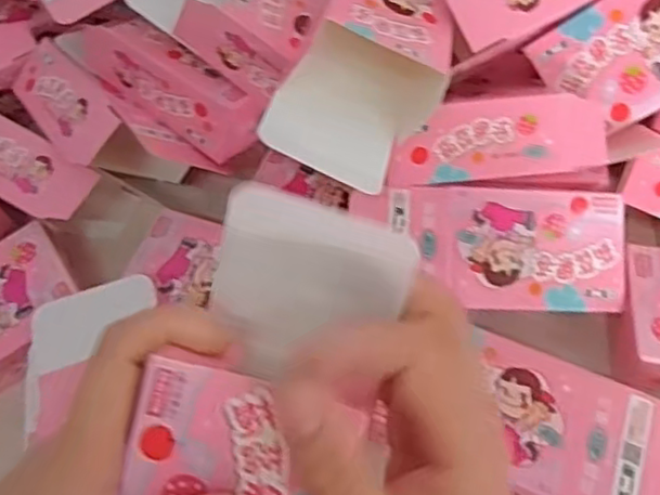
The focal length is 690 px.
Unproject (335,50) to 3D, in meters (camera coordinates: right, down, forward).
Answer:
(0.003, -0.102, 0.342)

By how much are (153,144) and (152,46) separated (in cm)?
6.2

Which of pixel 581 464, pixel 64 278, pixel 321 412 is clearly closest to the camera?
pixel 321 412

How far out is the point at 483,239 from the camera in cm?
41.5

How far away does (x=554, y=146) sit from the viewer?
38.8 cm

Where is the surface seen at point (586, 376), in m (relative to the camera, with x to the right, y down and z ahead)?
(0.141, 0.067, 0.401)

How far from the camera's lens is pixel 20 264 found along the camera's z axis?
44.2 cm

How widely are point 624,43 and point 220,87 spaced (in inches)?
9.44

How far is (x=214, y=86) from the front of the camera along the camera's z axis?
1.347 ft

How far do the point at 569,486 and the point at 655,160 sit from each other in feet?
0.639

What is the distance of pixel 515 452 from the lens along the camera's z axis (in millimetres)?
387

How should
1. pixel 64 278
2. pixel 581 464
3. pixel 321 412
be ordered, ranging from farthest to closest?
1. pixel 64 278
2. pixel 581 464
3. pixel 321 412

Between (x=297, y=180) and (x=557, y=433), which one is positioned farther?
(x=297, y=180)

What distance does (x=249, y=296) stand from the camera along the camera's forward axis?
0.859ft

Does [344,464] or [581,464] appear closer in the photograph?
[344,464]

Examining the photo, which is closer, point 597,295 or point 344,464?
point 344,464

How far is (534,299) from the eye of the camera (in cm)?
41.9

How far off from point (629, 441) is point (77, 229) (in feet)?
1.213

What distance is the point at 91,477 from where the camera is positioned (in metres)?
0.229

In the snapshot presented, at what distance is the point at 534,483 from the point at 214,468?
209 mm

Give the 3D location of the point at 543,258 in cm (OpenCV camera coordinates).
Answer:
(12.6, 0.3, 41.7)

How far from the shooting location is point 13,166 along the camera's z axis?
44.1 centimetres

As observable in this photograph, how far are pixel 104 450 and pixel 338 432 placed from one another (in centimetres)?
7.5
